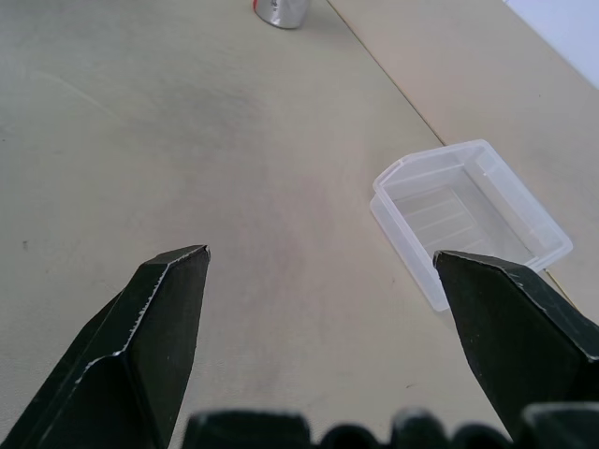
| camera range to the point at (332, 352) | 20.3 centimeters |
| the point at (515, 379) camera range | 7.1 centimeters |
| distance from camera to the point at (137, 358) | 6.0 centimeters |
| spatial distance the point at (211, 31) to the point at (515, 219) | 30.5 centimeters |
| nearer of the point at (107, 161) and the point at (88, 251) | the point at (88, 251) |
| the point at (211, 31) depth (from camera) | 32.2 centimeters |
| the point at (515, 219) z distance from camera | 30.3 centimeters |
